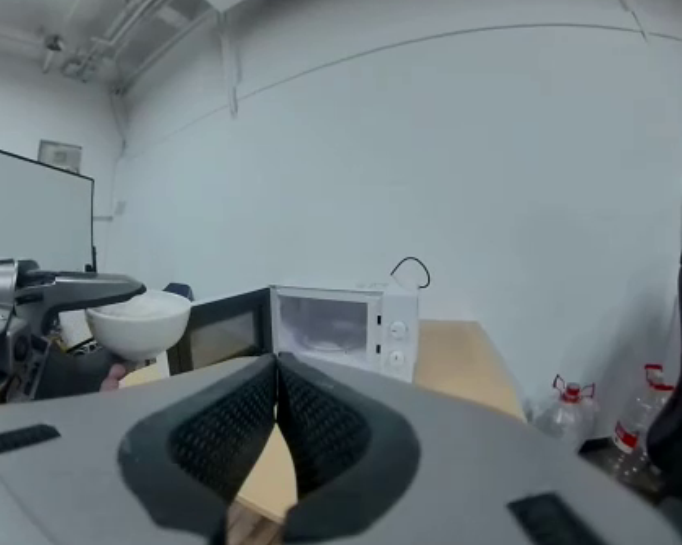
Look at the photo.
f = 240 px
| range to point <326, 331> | 78.1 centimeters |
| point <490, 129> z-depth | 90.9 centimeters |
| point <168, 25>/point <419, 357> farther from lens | point <168, 25> |
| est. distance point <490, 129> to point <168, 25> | 257.1 centimeters |
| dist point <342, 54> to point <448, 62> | 55.0 centimeters |
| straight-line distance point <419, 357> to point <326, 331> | 29.5 centimeters |
